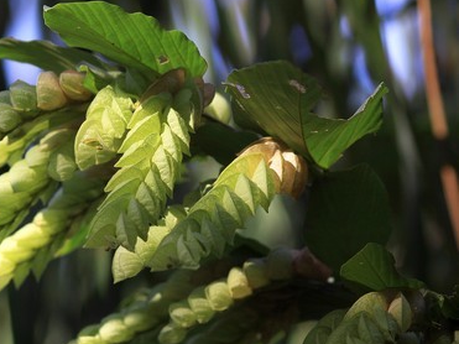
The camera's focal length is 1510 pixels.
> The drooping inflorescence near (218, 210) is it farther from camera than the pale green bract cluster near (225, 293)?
no
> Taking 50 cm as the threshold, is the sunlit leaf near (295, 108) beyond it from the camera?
yes
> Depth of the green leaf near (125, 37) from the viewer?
about 72.1 cm
